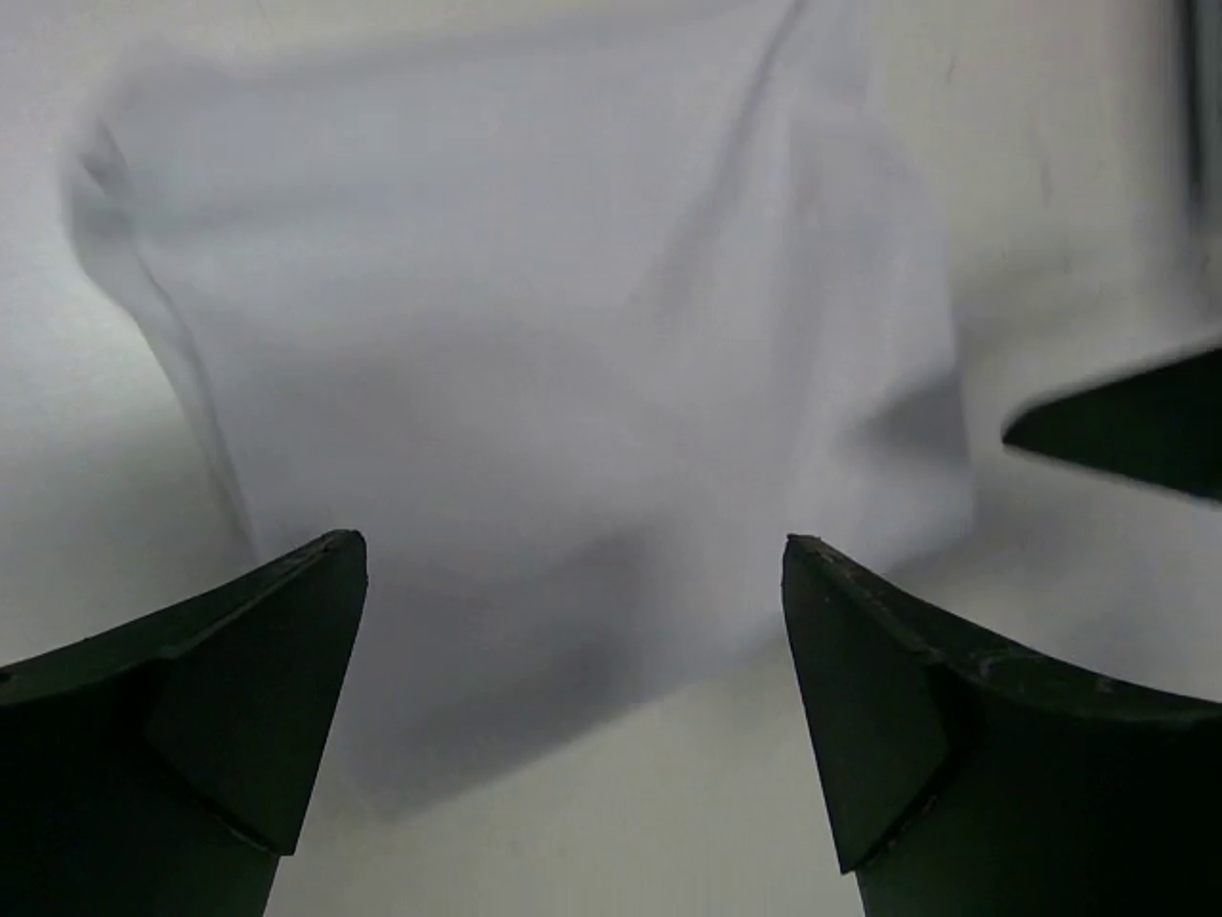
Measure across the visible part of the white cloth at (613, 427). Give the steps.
Actual size: about 22.7 cm
Edge pixels: (426, 45), (727, 659)
Size in pixels = sqrt((727 - 426)^2 + (659 - 45)^2) = 684 px
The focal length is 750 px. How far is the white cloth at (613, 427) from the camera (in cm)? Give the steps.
Depth = focal length * actual size / size in pixels = 750 * 22.7 / 684 = 24.9 cm
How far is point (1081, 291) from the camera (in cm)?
33.8
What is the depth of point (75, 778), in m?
0.07
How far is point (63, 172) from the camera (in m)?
0.18
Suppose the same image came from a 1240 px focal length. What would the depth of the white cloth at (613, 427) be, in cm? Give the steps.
Depth = focal length * actual size / size in pixels = 1240 * 22.7 / 684 = 41.2 cm
